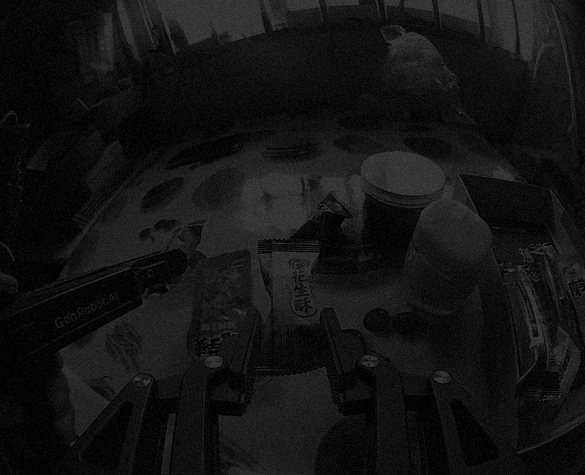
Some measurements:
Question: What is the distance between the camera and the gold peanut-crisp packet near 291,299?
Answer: Roughly 119 millimetres from the viewpoint.

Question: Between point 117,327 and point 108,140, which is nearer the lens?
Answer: Point 117,327 is in front.

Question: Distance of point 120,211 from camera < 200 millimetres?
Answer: no

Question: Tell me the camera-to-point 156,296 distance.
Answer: Roughly 203 millimetres from the viewpoint.

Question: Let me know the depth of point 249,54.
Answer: The depth is 468 millimetres.

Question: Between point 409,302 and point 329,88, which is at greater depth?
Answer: Point 329,88, I'd say.

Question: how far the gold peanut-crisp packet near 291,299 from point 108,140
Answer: 639 millimetres or so.

